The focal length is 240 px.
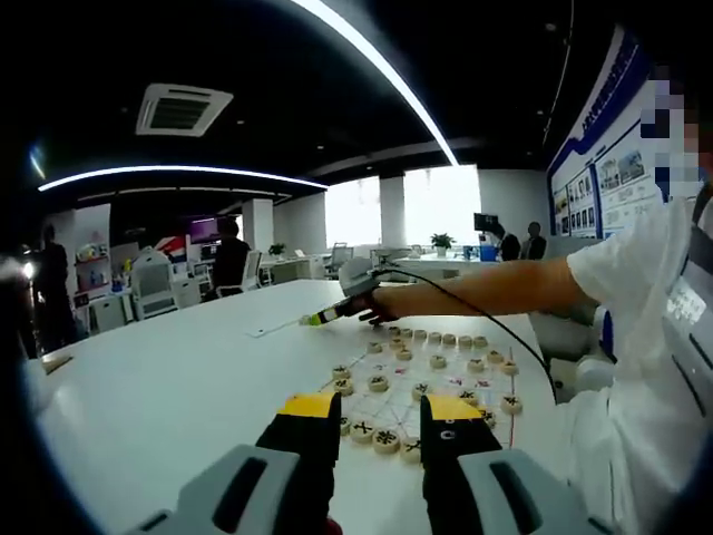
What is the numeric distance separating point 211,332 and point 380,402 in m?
0.497

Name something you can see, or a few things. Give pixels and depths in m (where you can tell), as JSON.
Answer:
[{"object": "cable", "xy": [497, 321]}, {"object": "chessboard", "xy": [429, 373], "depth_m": 0.332}]

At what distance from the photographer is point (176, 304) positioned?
181.8 centimetres

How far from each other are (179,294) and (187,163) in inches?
95.05

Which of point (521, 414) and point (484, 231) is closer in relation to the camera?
point (521, 414)

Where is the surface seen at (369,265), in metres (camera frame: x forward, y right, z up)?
(0.491, -0.008, 0.046)

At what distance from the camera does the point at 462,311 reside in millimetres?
417

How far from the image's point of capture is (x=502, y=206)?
12.851ft

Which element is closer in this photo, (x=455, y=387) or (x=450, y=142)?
(x=455, y=387)

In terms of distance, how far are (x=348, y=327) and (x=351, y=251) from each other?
4.037 meters

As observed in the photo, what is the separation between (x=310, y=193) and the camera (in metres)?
5.984

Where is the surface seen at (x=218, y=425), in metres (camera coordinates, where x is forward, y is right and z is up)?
(0.205, -0.187, -0.166)

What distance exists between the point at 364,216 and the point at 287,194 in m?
2.473

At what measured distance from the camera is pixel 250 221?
576.0 cm

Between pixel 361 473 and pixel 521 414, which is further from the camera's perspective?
pixel 521 414

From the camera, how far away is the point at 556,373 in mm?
1186

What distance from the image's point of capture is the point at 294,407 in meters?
0.086

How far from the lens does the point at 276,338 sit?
0.492m
